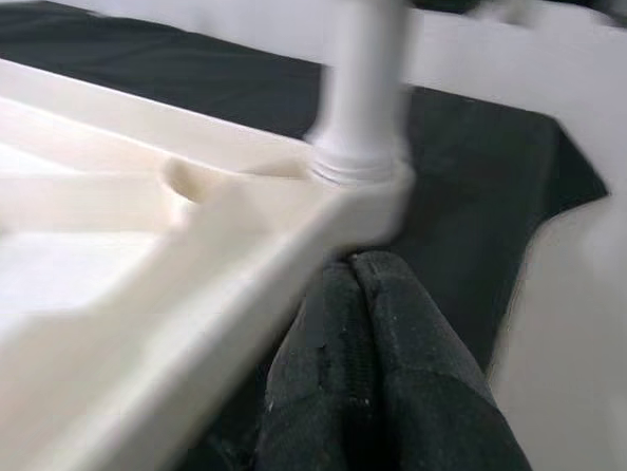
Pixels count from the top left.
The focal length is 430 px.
The z-distance from the camera to point x=485, y=109 is 0.47 m.
Point x=501, y=220 appears at a camera distance of 0.31 m.
Point x=605, y=173 lies at a distance from point x=359, y=192 of about 0.36 m.
From where the picture was taken, point x=363, y=117 is about 0.24 m away.
